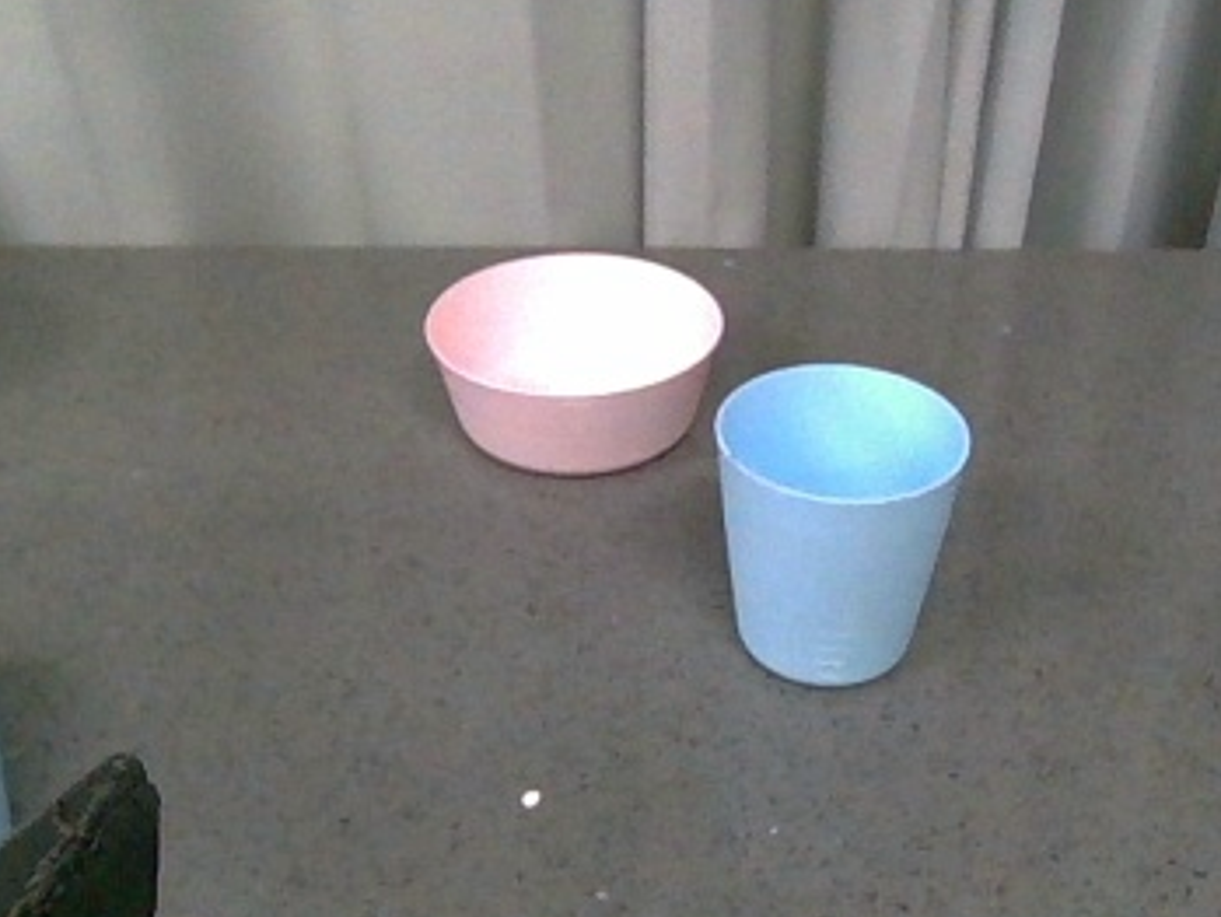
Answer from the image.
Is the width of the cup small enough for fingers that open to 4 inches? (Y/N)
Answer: Y
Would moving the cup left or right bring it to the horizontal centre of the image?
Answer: Left
